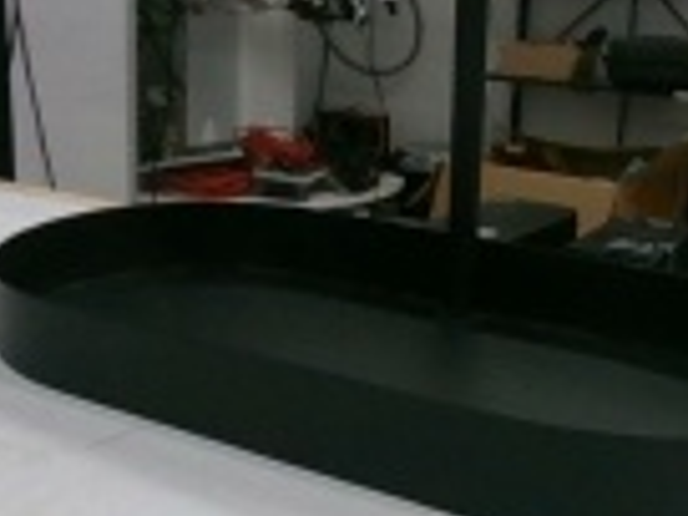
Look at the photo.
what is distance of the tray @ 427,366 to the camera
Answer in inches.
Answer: 15.1 inches or so.
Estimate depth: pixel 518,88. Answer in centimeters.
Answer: Looks like 344.7 centimeters.
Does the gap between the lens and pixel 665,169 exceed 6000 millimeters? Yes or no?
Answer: no
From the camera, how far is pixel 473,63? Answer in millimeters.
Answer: Roughly 392 millimeters.
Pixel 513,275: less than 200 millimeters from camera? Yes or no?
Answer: no
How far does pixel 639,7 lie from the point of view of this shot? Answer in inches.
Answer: Maybe 128.7 inches.
